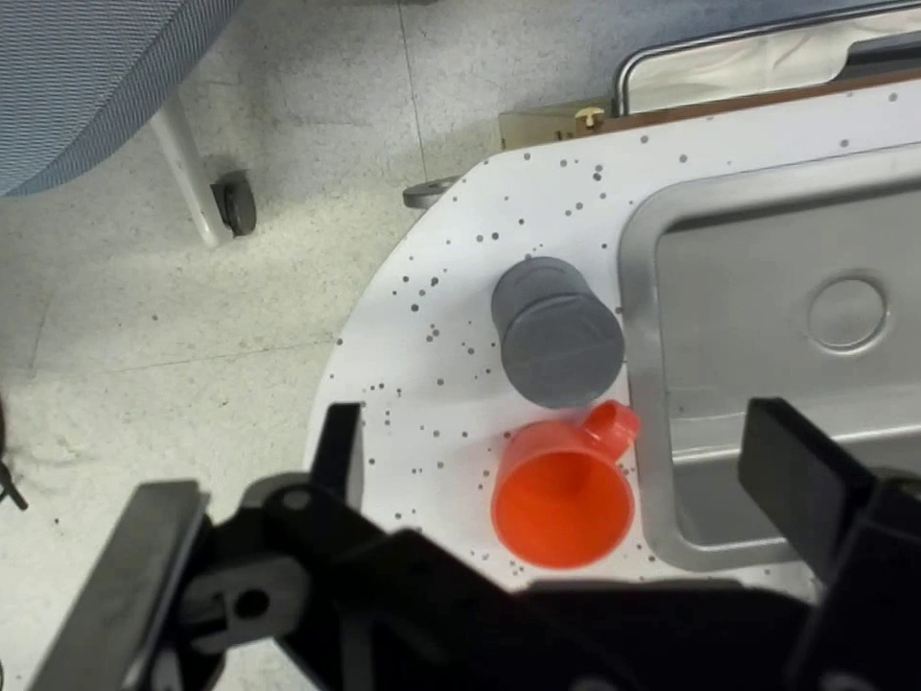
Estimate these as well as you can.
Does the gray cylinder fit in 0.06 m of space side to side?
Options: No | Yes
Yes
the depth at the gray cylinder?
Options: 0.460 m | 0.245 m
0.245 m
